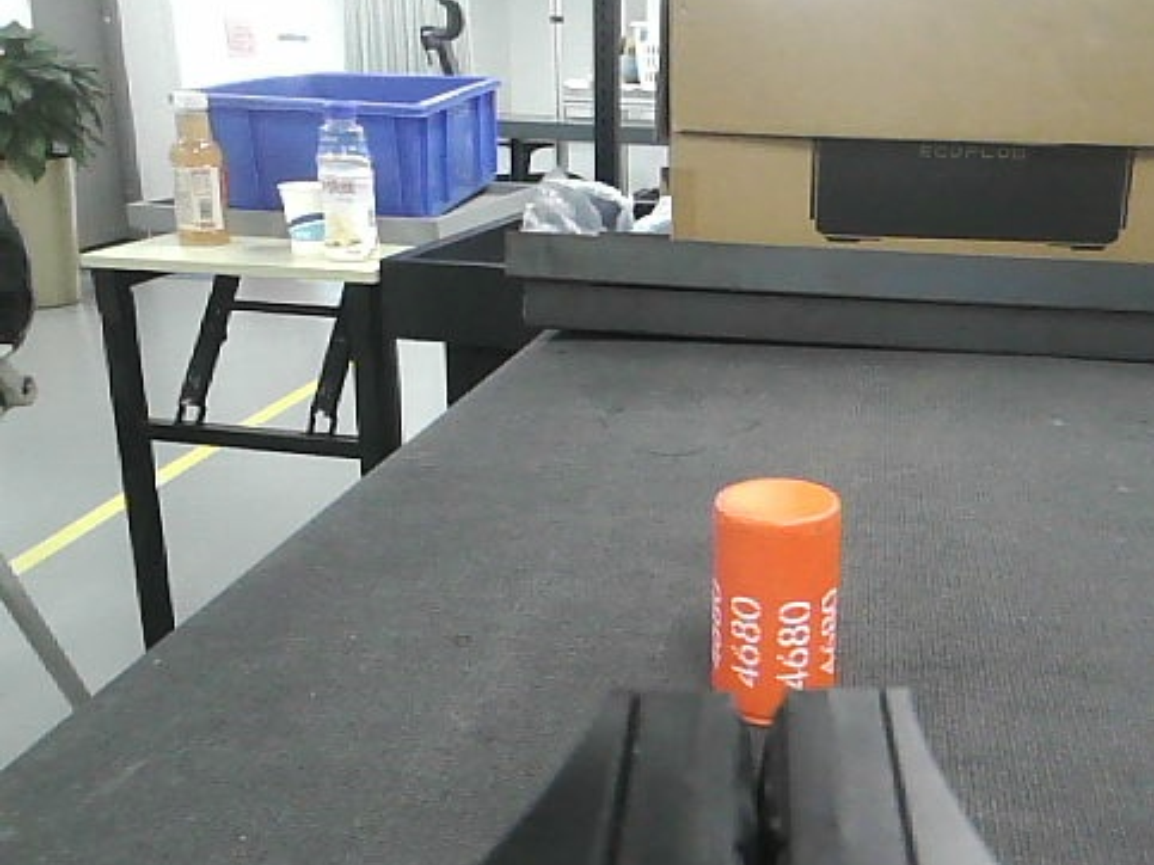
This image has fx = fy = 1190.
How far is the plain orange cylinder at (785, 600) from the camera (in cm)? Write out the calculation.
True size ≈ 4.3 cm
Edge pixels: (713, 600), (837, 600)
Size in the image = 837 - 713 = 124 px
Depth = focal length × true size / size in the image = 1190 × 4.3 / 124 = 41.3 cm
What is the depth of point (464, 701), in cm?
43.6
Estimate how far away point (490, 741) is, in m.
0.409
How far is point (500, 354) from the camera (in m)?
1.419
